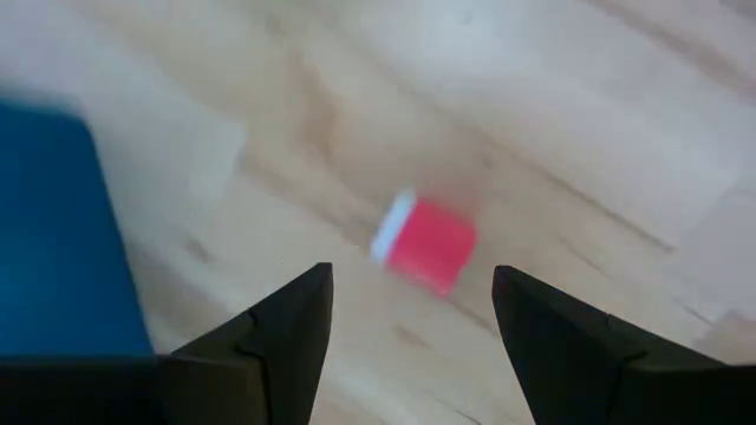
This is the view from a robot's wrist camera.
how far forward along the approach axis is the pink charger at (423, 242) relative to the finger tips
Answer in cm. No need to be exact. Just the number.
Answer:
4
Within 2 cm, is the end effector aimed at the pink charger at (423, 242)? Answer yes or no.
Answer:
Yes.
